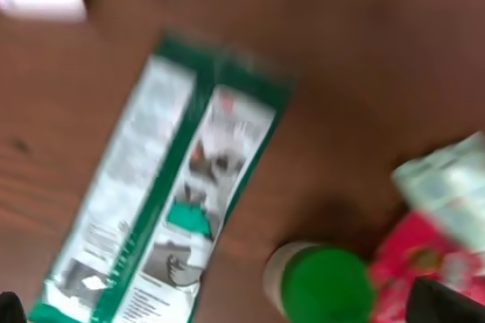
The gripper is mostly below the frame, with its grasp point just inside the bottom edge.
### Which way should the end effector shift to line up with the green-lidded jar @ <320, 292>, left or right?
Right.

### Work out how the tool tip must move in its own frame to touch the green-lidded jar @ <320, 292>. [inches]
3.2in right, 4.5in down, 5.6in forward.

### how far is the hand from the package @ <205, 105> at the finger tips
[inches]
Around 11.2in.

